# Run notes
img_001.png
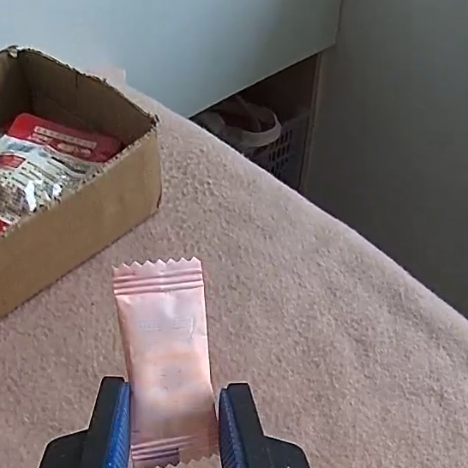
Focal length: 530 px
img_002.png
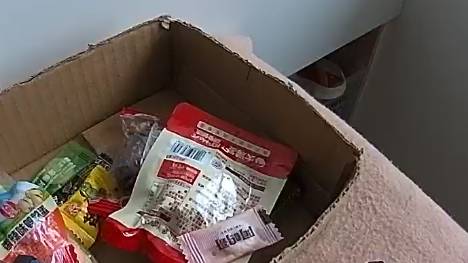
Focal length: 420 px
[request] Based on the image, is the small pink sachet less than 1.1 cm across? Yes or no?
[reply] no
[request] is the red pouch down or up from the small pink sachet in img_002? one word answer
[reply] up
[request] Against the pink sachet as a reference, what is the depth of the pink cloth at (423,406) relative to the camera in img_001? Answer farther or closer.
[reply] farther
